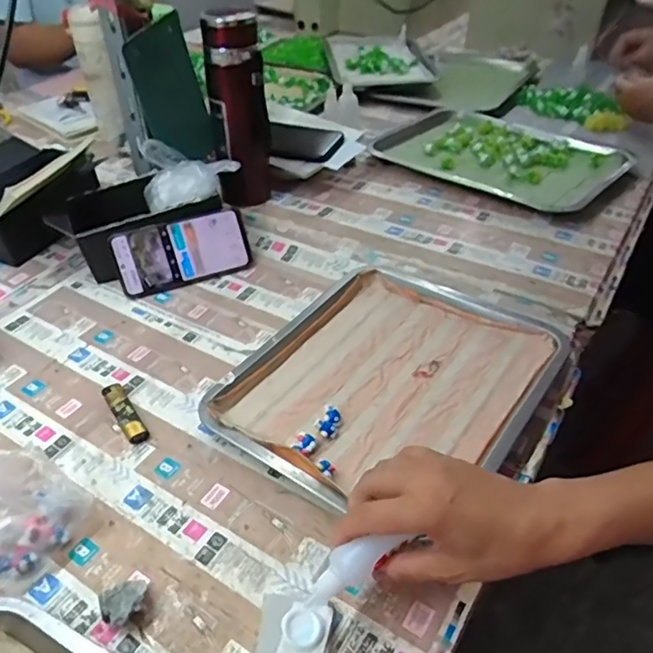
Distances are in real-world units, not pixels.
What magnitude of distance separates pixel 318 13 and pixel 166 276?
0.876 meters

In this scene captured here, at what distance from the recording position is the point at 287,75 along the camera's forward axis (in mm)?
1105

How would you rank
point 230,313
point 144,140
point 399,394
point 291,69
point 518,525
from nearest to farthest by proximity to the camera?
1. point 518,525
2. point 399,394
3. point 230,313
4. point 144,140
5. point 291,69

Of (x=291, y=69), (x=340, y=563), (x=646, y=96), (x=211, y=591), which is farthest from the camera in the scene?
(x=291, y=69)

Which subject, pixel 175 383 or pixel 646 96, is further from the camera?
pixel 646 96

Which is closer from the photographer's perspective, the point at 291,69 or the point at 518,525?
the point at 518,525

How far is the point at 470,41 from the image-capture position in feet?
3.936

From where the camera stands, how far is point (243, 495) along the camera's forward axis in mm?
465

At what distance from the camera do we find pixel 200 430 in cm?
51.7

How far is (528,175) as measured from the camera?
787 mm

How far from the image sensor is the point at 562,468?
1.324m

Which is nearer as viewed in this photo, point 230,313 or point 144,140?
point 230,313

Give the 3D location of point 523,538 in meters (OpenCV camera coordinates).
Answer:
(0.117, 0.126, 0.328)

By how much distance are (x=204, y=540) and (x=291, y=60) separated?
100.1 centimetres

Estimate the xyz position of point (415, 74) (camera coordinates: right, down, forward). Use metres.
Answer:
(0.154, -0.435, 1.027)

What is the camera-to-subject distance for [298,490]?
1.532ft

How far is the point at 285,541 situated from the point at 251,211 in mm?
463

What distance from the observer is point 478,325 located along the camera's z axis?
0.609 m

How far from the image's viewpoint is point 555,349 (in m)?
0.559

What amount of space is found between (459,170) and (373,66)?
370 millimetres

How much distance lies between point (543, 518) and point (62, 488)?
351 millimetres

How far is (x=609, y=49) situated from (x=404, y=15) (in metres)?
0.404

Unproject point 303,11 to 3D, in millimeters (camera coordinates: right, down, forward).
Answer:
(-52, -684, 1292)
